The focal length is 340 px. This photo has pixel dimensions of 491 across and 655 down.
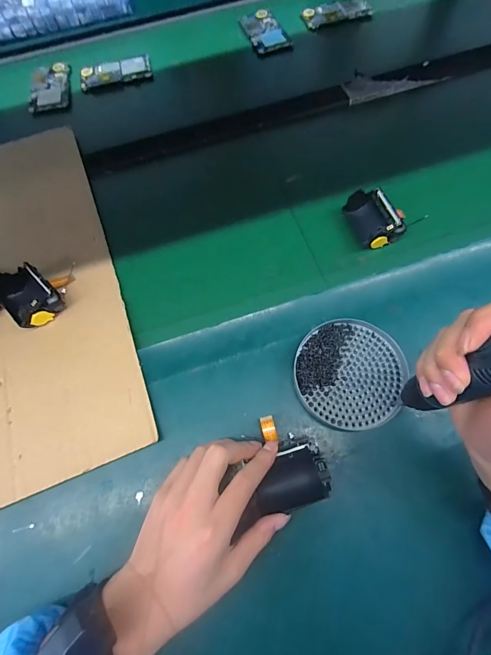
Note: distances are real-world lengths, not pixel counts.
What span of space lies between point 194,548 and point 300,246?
0.347 metres

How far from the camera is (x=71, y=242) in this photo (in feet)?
1.446

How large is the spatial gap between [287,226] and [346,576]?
0.390m

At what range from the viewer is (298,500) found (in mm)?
306

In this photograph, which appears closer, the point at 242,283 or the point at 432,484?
the point at 432,484

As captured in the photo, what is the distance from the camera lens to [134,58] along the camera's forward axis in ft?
1.959

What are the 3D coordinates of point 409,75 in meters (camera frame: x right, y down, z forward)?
(0.258, -0.396, 0.527)

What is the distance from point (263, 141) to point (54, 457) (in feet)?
1.654

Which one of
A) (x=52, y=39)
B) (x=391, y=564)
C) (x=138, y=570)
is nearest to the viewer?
(x=138, y=570)

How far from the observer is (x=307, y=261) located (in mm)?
432

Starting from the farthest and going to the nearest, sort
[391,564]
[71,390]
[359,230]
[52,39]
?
[52,39]
[359,230]
[71,390]
[391,564]

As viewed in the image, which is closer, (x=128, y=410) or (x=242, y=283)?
(x=128, y=410)

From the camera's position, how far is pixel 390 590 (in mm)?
300

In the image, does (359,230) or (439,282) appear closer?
(439,282)

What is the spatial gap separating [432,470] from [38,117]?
2.495ft

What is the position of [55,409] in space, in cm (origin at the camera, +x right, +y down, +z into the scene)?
(-20.5, 8.9, 36.2)

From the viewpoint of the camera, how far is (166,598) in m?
0.247

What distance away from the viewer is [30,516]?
0.326 metres

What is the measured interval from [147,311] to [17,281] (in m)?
0.160

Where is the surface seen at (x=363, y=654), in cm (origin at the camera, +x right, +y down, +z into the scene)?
(9.9, 27.5, 28.2)

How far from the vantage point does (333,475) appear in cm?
33.2

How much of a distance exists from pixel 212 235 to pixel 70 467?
0.324m

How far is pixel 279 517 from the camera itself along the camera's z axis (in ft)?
0.974
